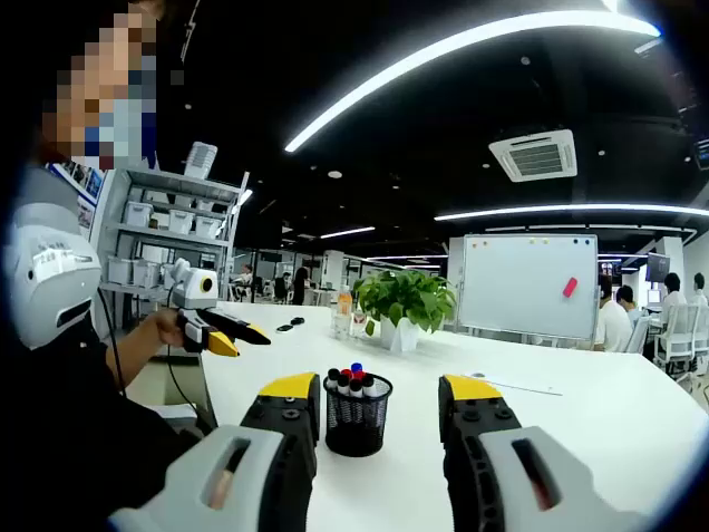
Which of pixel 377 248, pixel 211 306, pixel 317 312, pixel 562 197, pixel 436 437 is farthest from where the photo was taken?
pixel 377 248

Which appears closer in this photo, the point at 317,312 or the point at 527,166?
the point at 317,312

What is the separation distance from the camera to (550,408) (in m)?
0.280

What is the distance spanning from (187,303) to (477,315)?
1.467m

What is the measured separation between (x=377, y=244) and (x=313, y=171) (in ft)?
8.787

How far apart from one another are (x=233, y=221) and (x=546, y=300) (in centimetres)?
256.4

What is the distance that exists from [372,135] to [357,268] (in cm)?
366.8

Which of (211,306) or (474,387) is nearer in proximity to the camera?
(474,387)

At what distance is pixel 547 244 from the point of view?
1.017m

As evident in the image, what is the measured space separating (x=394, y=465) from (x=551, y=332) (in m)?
1.293

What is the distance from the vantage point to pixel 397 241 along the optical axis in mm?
5508

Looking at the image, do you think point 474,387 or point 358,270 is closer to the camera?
point 474,387

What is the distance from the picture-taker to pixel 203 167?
200.1 centimetres

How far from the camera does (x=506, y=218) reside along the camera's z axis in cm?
381.4

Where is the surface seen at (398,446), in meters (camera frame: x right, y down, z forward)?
(0.056, 0.251, 0.252)

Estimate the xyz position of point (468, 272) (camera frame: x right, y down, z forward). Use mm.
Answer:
(733, 41, 1390)

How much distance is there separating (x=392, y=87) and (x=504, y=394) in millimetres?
2323

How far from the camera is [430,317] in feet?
2.530

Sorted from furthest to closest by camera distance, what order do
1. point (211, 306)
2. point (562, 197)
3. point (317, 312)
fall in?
1. point (562, 197)
2. point (317, 312)
3. point (211, 306)

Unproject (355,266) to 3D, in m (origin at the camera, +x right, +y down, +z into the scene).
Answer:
(0.016, 0.000, 5.780)

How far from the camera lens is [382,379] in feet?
0.986

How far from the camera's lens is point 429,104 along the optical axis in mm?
1790

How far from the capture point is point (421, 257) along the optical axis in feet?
17.700
